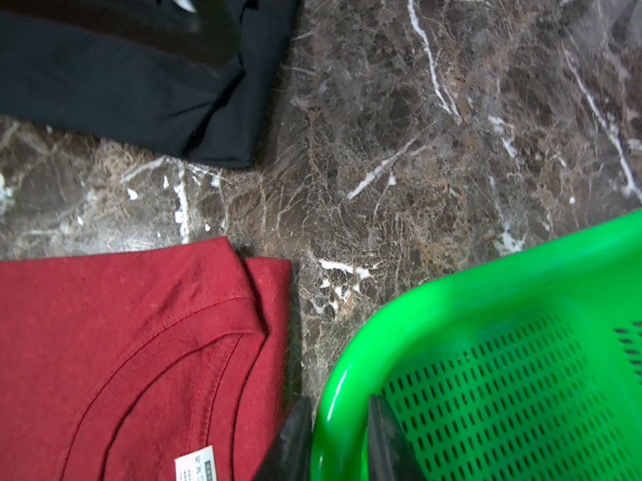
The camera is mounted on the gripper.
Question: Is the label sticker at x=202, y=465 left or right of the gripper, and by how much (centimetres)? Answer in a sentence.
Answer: The off-center distance of the label sticker at x=202, y=465 from the gripper centerline is 7 cm to the left.

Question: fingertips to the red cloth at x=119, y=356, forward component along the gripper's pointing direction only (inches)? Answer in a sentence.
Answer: Ignoring sideways offset, the red cloth at x=119, y=356 is ahead of the fingertips along the tool axis by 2 in.

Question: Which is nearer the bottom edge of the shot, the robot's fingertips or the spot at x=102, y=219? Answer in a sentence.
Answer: The robot's fingertips are closer to the bottom edge than the spot at x=102, y=219.

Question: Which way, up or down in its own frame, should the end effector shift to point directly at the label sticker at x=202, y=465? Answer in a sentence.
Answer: To aim directly at the label sticker at x=202, y=465, the end effector must shift, in its own frame, down.

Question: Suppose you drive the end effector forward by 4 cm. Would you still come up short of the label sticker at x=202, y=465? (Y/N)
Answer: N

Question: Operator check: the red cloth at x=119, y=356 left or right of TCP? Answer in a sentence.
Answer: The lateral correction needed for the red cloth at x=119, y=356 is to the left.

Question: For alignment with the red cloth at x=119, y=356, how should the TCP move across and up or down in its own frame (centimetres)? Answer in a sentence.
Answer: The in-plane displacement from the gripper axis to the red cloth at x=119, y=356 amounts to 12 cm to the left and 3 cm down.

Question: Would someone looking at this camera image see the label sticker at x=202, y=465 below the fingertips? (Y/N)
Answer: Y.

